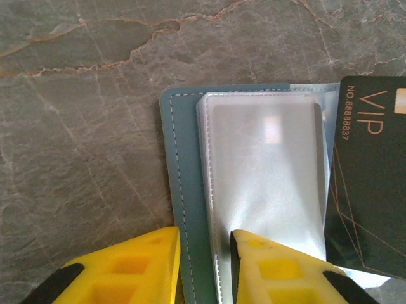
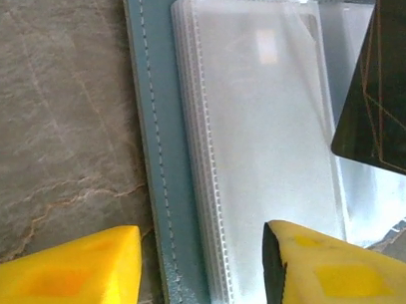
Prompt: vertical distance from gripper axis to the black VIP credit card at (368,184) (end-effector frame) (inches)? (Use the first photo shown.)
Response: up: 0.6

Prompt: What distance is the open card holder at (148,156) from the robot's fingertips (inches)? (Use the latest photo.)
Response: 1.0

